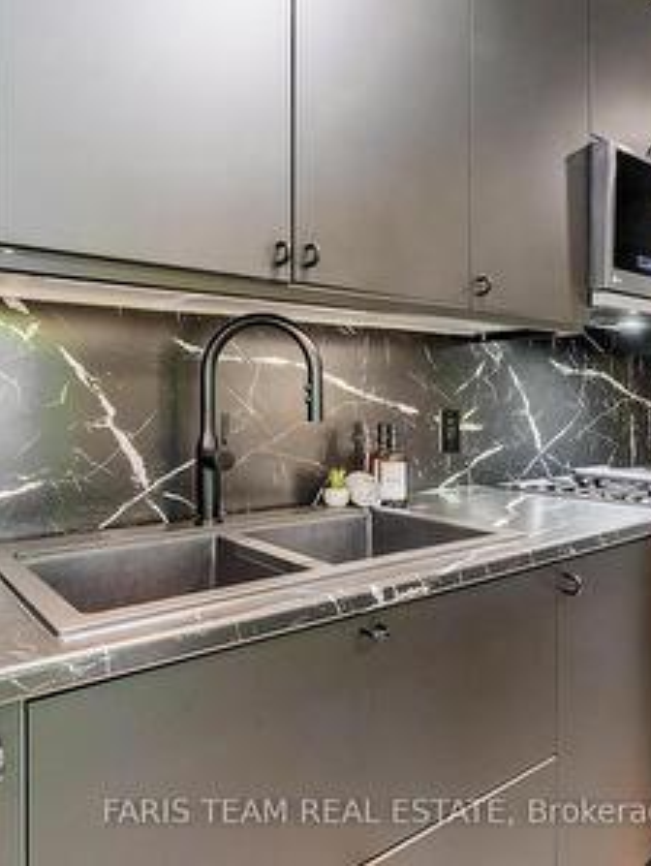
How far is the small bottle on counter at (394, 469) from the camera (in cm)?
180.4
